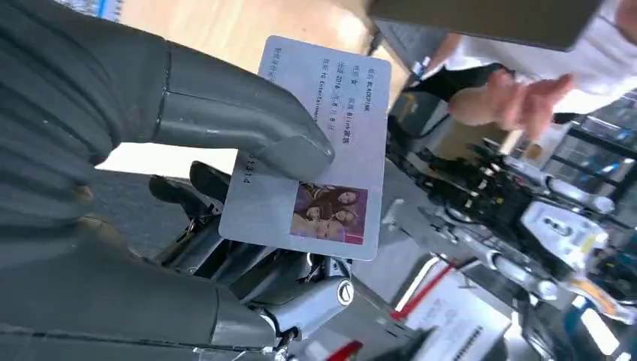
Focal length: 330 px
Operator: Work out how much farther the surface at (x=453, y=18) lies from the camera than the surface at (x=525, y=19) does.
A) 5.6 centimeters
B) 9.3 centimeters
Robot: A)
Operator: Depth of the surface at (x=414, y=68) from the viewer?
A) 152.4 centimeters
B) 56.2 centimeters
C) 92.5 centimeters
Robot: B)
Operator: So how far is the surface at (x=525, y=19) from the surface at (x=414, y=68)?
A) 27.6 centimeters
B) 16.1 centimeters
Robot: A)
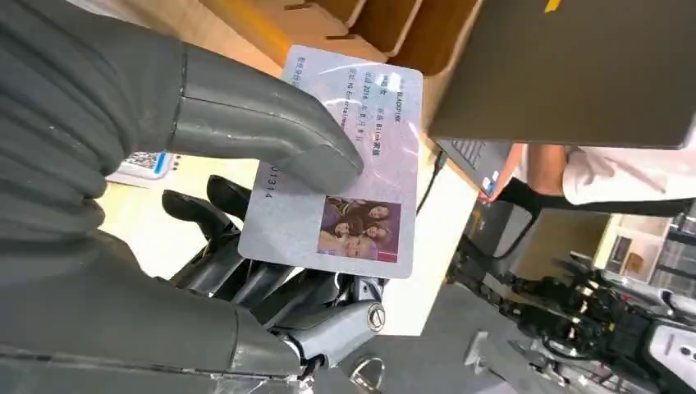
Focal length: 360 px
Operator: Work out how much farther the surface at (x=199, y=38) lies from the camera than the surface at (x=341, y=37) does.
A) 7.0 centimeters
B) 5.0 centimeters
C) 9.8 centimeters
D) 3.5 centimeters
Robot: B)
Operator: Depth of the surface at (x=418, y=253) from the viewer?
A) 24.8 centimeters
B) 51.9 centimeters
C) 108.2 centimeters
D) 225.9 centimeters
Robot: B)
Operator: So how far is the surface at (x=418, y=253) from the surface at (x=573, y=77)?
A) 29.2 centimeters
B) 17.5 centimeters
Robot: A)
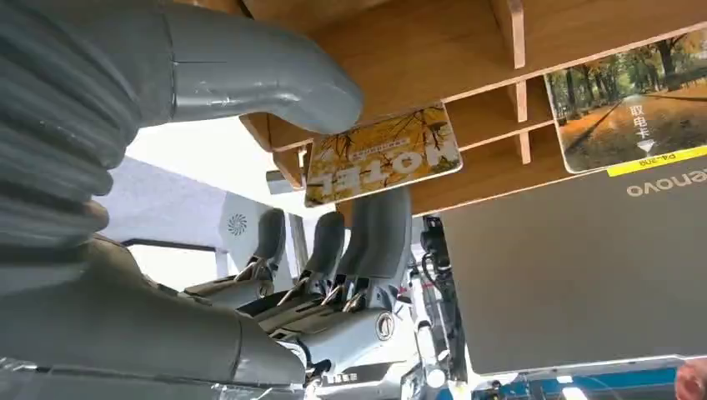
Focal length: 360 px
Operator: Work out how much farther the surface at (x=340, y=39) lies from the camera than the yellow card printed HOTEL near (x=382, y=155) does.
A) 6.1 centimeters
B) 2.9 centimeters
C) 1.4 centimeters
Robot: B)
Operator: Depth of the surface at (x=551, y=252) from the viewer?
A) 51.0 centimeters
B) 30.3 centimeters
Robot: B)
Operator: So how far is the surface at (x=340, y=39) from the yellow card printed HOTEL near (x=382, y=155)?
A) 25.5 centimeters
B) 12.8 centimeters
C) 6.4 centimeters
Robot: C)
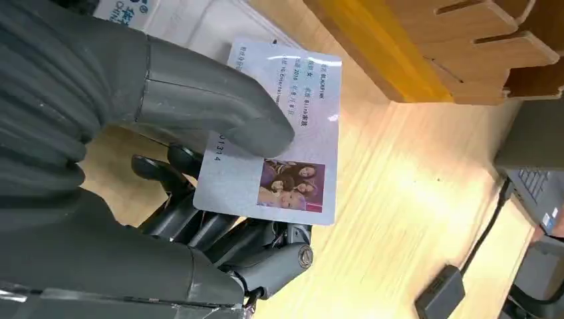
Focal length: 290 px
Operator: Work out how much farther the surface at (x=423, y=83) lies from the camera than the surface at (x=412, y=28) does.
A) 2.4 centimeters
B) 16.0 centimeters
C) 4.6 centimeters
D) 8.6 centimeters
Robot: C)
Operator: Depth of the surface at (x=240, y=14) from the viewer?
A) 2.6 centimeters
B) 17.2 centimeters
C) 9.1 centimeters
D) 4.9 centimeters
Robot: B)
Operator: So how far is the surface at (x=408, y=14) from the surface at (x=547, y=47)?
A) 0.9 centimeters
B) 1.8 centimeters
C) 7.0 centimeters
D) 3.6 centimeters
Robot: C)
